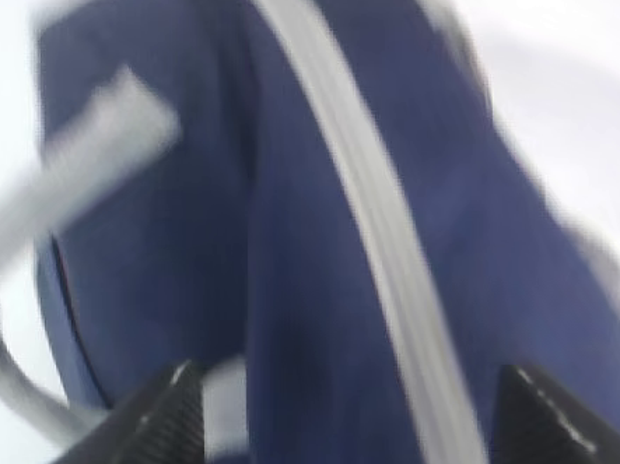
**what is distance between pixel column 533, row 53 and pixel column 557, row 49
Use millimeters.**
around 20 mm

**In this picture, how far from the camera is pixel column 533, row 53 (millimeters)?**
around 493 mm

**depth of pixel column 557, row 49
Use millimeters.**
around 498 mm

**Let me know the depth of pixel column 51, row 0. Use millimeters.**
around 459 mm

